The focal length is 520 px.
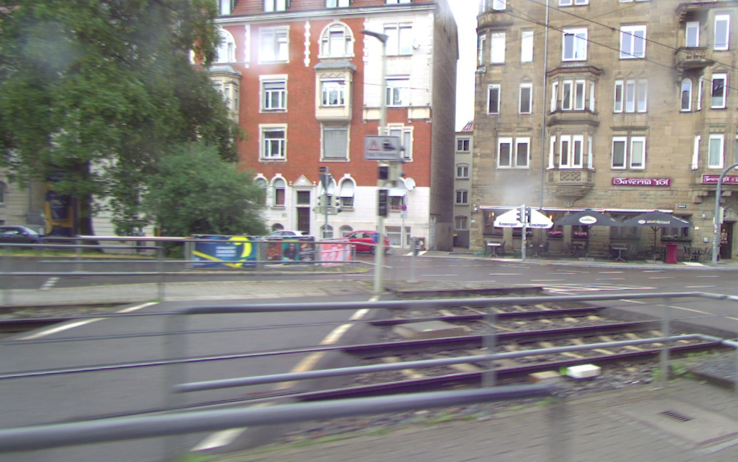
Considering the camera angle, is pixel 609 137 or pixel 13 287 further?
pixel 609 137

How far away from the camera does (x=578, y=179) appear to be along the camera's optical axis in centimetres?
3255

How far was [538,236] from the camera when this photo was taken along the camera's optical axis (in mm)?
34201

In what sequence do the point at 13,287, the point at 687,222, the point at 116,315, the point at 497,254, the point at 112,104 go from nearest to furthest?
the point at 116,315 < the point at 13,287 < the point at 112,104 < the point at 497,254 < the point at 687,222

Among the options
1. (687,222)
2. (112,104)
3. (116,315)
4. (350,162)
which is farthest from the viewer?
(350,162)

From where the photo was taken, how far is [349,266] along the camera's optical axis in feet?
60.3

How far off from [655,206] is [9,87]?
3046cm

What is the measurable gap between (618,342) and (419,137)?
29.9m

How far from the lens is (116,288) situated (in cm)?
1016

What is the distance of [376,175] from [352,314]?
29705mm

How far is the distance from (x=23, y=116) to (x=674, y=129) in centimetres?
3313

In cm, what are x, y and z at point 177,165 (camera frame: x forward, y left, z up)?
(1779, 620, 204)

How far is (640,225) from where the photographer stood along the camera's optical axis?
3229cm

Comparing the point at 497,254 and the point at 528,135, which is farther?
the point at 528,135

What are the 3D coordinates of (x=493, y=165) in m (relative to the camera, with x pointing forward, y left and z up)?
(34.98, -8.50, 4.26)

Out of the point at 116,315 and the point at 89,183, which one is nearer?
the point at 116,315

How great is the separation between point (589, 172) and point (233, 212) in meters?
24.3

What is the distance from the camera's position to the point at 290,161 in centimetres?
3933

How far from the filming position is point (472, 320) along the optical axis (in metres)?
8.88

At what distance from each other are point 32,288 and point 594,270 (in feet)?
56.4

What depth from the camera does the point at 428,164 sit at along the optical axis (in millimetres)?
36900

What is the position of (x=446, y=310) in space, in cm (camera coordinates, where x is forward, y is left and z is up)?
(1005, -151, -148)

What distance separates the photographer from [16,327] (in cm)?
754
